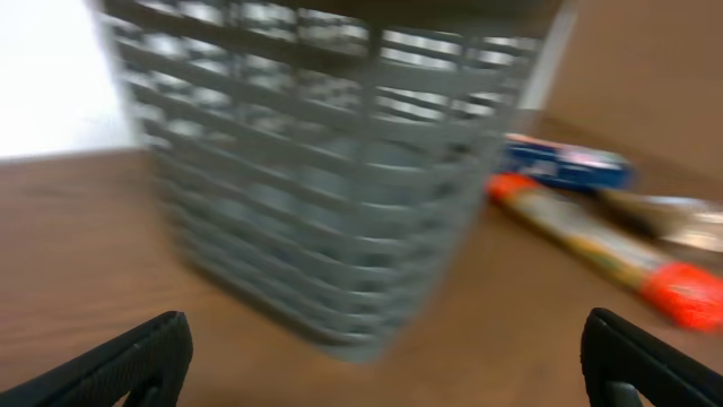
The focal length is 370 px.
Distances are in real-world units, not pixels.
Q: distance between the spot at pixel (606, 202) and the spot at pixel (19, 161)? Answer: 0.835 metres
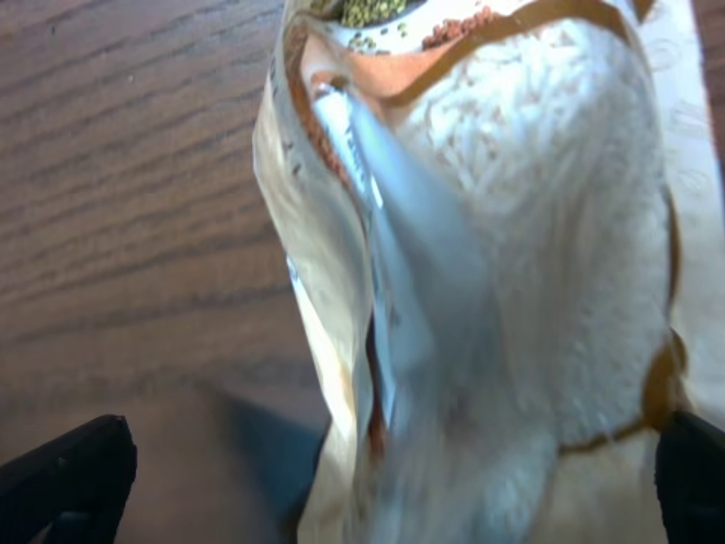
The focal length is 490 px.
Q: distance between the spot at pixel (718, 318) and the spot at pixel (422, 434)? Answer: 0.077 metres
